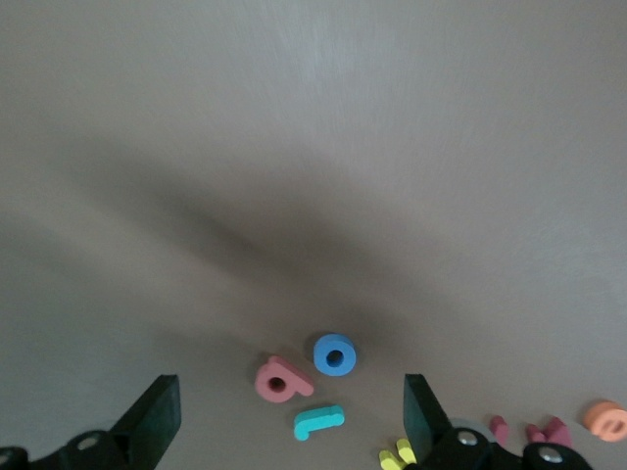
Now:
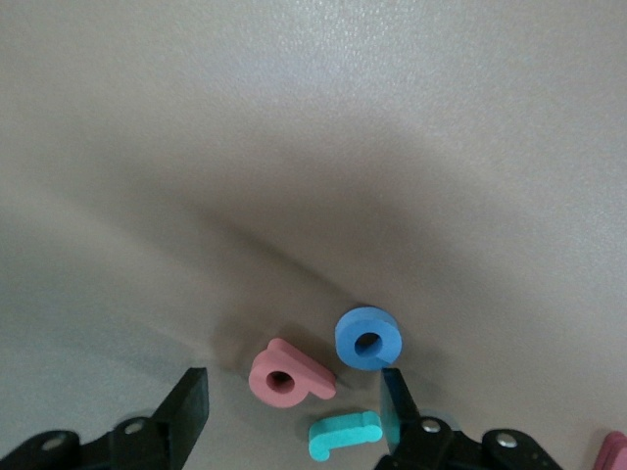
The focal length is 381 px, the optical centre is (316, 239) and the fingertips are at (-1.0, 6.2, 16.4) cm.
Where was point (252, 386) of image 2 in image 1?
[256, 388]
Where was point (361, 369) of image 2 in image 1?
[331, 375]
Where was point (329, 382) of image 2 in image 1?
[309, 384]
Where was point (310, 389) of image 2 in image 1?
[296, 389]
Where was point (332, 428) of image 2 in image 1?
[310, 416]
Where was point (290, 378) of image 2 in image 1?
[283, 382]
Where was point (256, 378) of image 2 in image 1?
[259, 382]
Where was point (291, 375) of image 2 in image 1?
[283, 380]
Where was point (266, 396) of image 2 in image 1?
[266, 394]
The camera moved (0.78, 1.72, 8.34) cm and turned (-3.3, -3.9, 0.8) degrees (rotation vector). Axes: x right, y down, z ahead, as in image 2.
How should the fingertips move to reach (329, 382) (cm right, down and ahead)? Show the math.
Match in image 1: (309, 384)
Lens distortion: small
Without the rotation = (309, 384) rotated by (3.3, 3.9, -0.8) degrees = (337, 359)
Disparity in y = 359 - 382 = -23 px
Pixels from centre = 359 - 239 = 120 px
Depth = (focal length * move down - pixels from centre * move ahead) / disparity = (381 * 1.72 - 120 * 8.34) / (-23) = (655.32 - 1000.8) / (-23) = -345.48 / (-23) = 15.0 cm
Right of the camera = (x - centre x) * depth / focal length = (329 - 316) * 15.0 / 381 = 0.5 cm
Down from the camera = (y - centre y) * depth / focal length = (382 - 239) * 15.0 / 381 = 5.6 cm
From the fingertips = (right, down, depth) - fingertips = (0.5, 5.6, 15.0) - (-1.0, 6.2, 16.4) = (1.5, -0.6, -1.4) cm
Between the fingers? yes
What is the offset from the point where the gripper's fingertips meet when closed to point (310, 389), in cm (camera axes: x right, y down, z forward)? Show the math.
Match in image 1: (296, 389)
Lens distortion: small
Without the rotation = (296, 389) rotated by (3.3, 3.9, -0.8) degrees = (324, 364)
Disparity in y = 364 - 389 = -25 px
Pixels from centre = 364 - 239 = 125 px
Depth = (focal length * move down - pixels from centre * move ahead) / disparity = (381 * 1.72 - 125 * 8.34) / (-25) = (655.32 - 1042.5) / (-25) = -387.18 / (-25) = 15.5 cm
Right of the camera = (x - centre x) * depth / focal length = (310 - 316) * 15.5 / 381 = -0.2 cm
Down from the camera = (y - centre y) * depth / focal length = (389 - 239) * 15.5 / 381 = 6.1 cm
From the fingertips = (right, down, depth) - fingertips = (-0.2, 6.1, 15.5) - (-1.0, 6.2, 16.4) = (0.8, -0.1, -0.9) cm
Between the fingers? yes
